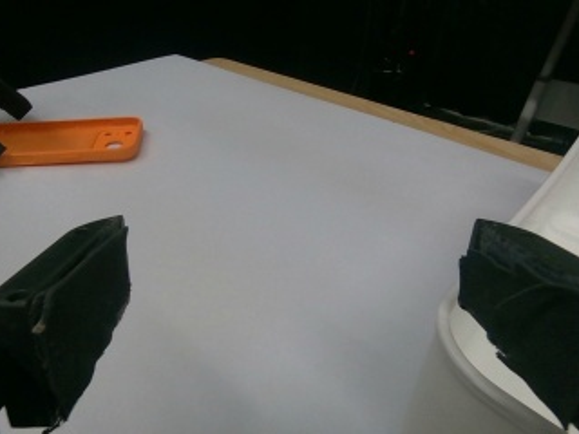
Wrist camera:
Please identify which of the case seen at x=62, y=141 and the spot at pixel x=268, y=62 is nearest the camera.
The case seen at x=62, y=141 is closer to the camera.
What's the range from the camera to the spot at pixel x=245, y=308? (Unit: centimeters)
It's 22.2 cm away.
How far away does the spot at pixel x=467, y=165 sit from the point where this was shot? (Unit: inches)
15.1 in or so.
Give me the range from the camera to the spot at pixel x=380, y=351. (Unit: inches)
It's about 8.2 in away.
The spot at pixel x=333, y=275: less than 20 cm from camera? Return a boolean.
false
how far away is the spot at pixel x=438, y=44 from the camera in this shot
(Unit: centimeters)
Estimated at 181.9 cm.
